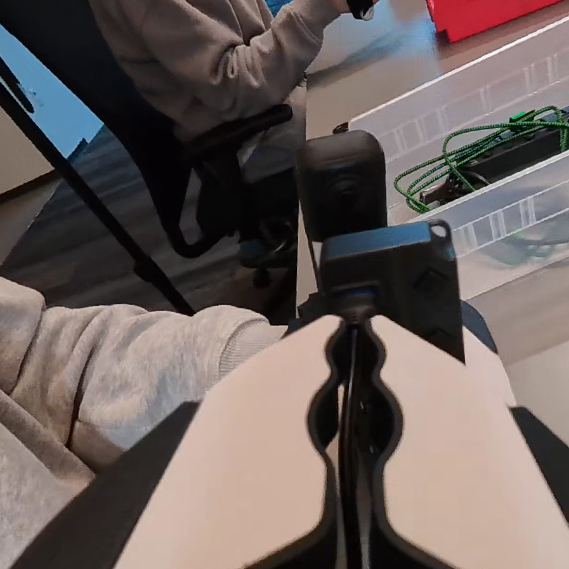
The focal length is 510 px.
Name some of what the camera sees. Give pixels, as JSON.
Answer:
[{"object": "black USB cable", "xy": [350, 500]}]

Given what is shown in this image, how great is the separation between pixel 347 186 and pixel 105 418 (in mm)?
254

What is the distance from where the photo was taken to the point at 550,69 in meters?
0.505

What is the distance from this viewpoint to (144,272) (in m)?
1.084

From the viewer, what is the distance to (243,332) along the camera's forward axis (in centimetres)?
37.9

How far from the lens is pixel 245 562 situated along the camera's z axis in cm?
6.5

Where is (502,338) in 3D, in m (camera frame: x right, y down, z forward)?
(0.169, 0.044, 0.371)

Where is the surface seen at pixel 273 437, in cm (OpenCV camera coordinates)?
(-0.2, 2.7, 8.7)

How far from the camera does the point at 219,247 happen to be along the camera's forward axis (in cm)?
229.9

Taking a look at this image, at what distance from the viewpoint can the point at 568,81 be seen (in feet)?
1.673

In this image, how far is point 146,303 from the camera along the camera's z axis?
2216 mm

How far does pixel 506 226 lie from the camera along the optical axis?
1.214 feet
